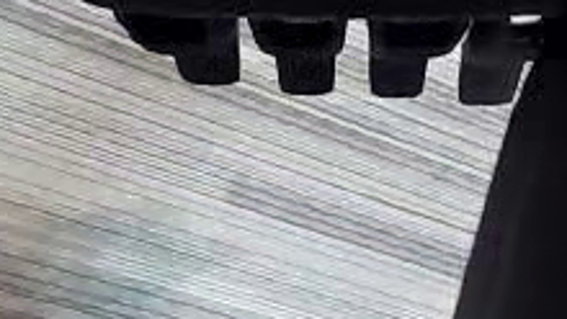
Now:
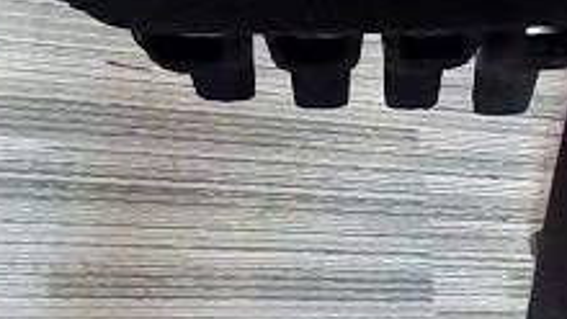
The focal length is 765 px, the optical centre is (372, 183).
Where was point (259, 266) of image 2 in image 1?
[410, 226]
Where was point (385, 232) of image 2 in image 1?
hidden
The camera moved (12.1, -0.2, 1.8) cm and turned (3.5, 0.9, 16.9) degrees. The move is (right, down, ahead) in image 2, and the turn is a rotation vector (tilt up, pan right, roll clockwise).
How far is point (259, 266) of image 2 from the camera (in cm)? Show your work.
In image 1: (410, 226)
Lens distortion: small
Corrected for the turn = (410, 226) rotated by (-3.5, -0.9, -16.9) degrees = (416, 261)
Shift in x = 416 - 259 = 157 px
Pixels from centre = 416 - 372 = 44 px
Depth = (focal length * move right - pixels from centre * move ahead) / shift = (765 * 12.1 - 44 * 1.8) / 157 = (9256.5 - 79.2) / 157 = 9177.3 / 157 = 58.5 cm
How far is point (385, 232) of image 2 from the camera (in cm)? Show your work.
In image 1: hidden, so can't triangulate
Depth by eye ~ 62.1 cm
